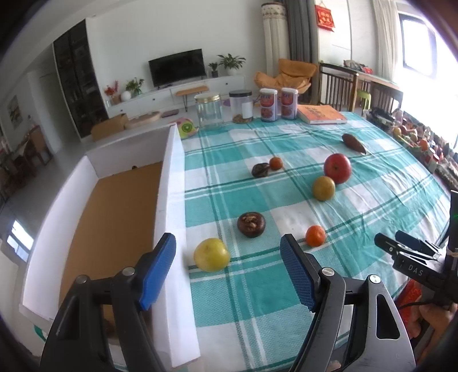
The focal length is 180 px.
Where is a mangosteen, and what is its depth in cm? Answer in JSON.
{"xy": [250, 224], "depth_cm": 26.9}
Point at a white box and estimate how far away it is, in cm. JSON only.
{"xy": [169, 200], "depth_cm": 22.7}
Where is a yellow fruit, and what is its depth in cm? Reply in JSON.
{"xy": [211, 254], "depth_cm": 22.1}
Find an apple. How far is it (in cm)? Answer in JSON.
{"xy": [337, 168], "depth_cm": 31.6}
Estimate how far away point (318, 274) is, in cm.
7.0
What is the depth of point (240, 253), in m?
0.260
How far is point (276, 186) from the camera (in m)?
0.358
